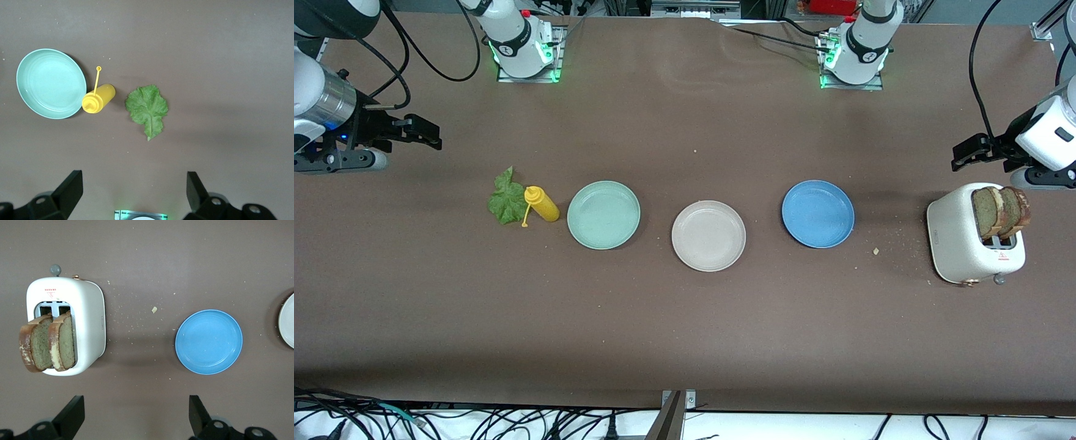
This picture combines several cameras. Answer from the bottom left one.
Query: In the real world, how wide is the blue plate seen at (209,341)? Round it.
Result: Around 20 cm across.
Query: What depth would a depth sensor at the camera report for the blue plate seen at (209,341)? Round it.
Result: It's about 54 cm away.
